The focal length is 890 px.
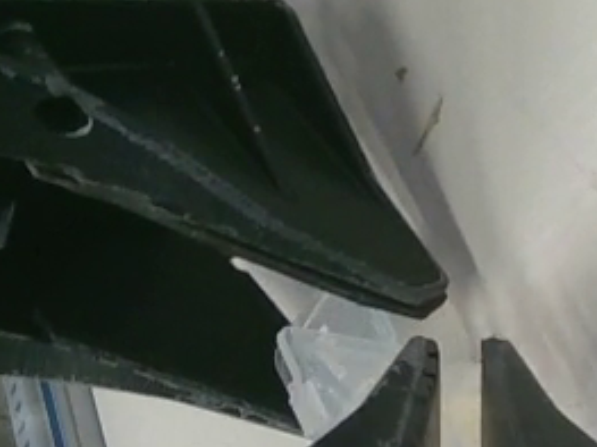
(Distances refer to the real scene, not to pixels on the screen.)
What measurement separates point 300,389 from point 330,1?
0.101m

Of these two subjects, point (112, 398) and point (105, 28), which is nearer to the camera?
point (105, 28)

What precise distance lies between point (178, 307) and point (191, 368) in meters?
0.018

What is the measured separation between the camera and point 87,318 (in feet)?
0.692

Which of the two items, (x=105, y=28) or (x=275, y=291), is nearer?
(x=105, y=28)

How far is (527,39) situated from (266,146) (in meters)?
0.058

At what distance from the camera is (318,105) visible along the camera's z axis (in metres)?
0.202

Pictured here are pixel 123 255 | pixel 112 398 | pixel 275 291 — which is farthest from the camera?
pixel 112 398

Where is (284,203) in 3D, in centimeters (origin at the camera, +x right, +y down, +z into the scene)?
(-0.2, -0.4, 18.2)

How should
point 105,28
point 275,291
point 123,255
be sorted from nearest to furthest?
point 105,28
point 123,255
point 275,291

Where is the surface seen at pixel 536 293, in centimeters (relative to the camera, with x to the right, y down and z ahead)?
(4.8, 1.4, 17.5)

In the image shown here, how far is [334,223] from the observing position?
0.184 metres

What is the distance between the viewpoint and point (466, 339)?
0.192 metres

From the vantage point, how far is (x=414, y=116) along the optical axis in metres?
0.206

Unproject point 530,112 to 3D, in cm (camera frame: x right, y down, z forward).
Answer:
(4.7, -2.3, 17.5)

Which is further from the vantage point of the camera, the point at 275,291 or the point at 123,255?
the point at 275,291

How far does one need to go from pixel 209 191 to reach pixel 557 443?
9.7cm

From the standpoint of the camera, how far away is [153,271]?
0.228m

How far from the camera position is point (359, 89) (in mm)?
225

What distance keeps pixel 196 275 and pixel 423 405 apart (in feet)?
0.416

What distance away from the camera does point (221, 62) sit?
192 mm

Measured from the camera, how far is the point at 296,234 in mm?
177

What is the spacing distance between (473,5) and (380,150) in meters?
0.045
